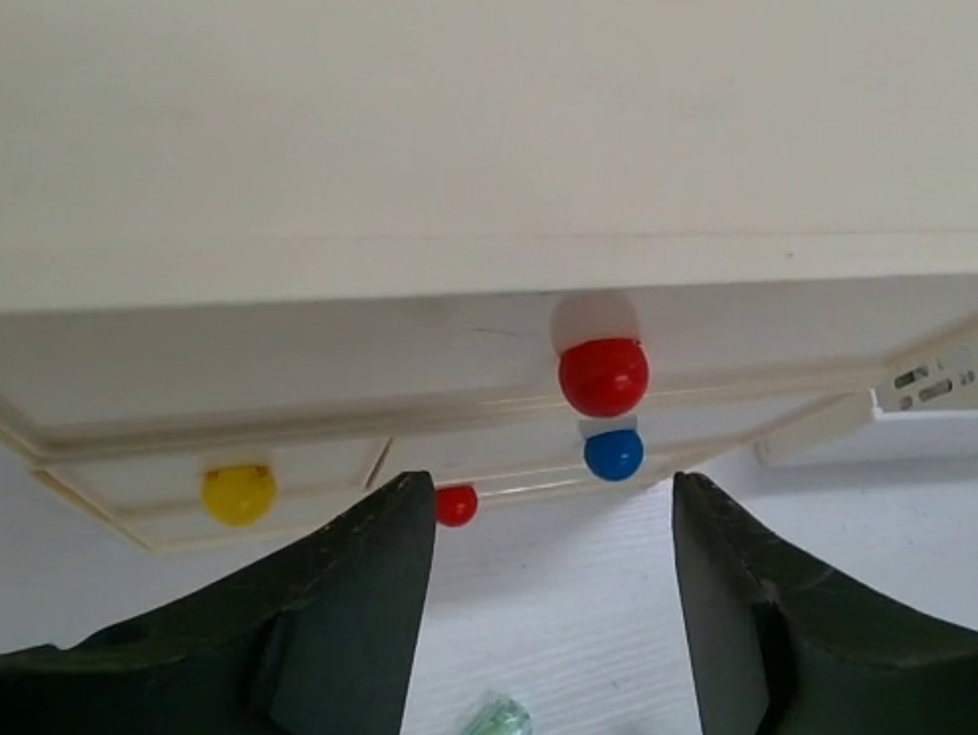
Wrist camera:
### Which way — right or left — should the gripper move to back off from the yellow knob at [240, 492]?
Right.

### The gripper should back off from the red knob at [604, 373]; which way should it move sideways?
Left.

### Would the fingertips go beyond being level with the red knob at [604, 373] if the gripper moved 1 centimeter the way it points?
No.

